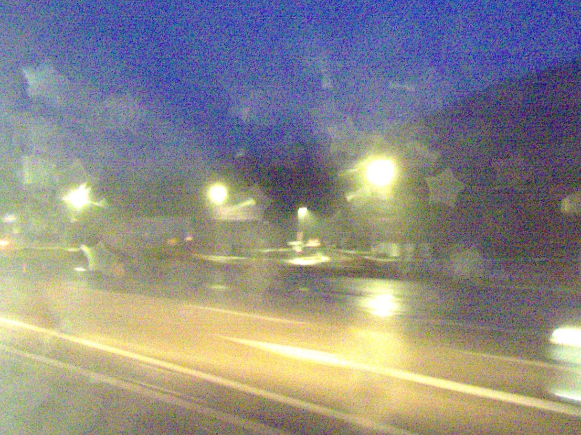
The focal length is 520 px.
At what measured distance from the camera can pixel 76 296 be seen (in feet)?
40.6

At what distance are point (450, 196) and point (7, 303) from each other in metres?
35.0

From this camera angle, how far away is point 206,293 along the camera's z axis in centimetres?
1239

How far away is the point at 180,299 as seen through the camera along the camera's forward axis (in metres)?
11.2

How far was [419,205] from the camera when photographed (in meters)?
42.8

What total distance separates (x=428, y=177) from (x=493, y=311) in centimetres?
3734

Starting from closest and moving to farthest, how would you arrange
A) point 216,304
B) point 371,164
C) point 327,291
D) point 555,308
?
point 555,308 < point 216,304 < point 327,291 < point 371,164

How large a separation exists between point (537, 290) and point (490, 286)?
1068mm

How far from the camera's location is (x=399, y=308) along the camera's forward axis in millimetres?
9528

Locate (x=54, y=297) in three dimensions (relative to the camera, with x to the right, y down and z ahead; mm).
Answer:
(-5564, 1828, 12262)

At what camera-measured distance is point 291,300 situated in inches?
419

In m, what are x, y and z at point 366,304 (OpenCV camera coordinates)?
(1.43, 1.60, 9.85)

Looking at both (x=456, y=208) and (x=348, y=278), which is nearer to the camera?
(x=348, y=278)

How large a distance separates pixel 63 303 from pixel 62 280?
6372 millimetres

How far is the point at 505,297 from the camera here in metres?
10.3

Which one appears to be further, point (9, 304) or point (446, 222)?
point (446, 222)

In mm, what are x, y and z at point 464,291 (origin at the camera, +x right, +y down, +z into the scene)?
(3693, 1540, 11147)

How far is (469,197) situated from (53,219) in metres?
36.1

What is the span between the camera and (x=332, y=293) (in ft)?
38.6

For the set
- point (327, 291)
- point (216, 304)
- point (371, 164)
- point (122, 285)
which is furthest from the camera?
point (371, 164)

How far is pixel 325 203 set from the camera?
2385 inches

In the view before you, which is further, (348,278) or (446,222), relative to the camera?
(446,222)

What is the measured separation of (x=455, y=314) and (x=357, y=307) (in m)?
1.70
